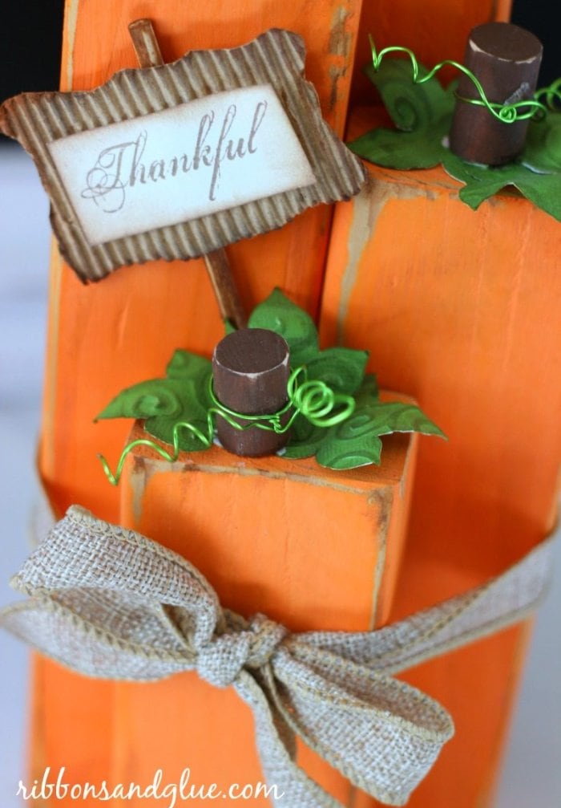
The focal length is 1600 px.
> Please compute the straight-line distance between the green curly wire seen at (299, 402) and the sign post stick seen at (215, 257).
64 millimetres.
> More than 1000 millimetres between the camera and the embossed green leaf seen at (409, 119)?
No.
> Guess how far the green curly wire seen at (299, 402) is from the lens.
499 millimetres.
> I need the actual distance from the ribbon knot seen at (239, 649) to the point at (20, 65), not the on-screen one.
329 millimetres.
